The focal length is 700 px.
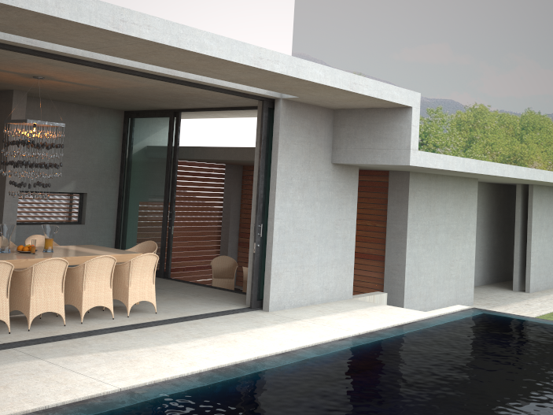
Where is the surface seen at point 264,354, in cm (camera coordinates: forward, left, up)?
(811, 13, -166)

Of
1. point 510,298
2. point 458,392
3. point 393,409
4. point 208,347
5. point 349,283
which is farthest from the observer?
point 510,298

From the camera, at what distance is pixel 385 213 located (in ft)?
47.7

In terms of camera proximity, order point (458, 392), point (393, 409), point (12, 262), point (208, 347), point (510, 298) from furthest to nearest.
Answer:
point (510, 298) > point (12, 262) > point (208, 347) > point (458, 392) > point (393, 409)

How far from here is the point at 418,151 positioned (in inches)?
434

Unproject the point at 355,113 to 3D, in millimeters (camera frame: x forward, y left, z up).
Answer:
(11483, -1311, 1572)

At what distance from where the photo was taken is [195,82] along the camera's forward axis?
9452 mm

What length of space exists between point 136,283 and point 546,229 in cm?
1436

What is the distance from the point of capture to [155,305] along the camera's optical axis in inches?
392

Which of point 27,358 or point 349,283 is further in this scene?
point 349,283

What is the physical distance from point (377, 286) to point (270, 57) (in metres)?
7.69

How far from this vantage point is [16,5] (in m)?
5.60

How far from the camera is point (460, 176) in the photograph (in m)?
15.7

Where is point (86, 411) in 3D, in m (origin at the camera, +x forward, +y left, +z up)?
(5.89, 1.56, -1.66)

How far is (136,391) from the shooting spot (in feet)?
21.3

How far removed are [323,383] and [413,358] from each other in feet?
5.53

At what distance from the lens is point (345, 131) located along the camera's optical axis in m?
11.6

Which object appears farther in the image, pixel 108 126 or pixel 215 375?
pixel 108 126

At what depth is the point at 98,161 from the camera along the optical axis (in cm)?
1391

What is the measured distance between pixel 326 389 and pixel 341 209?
549 centimetres

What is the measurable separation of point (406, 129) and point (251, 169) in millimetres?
6708

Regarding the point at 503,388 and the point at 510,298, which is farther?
the point at 510,298

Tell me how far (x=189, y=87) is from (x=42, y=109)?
423 centimetres
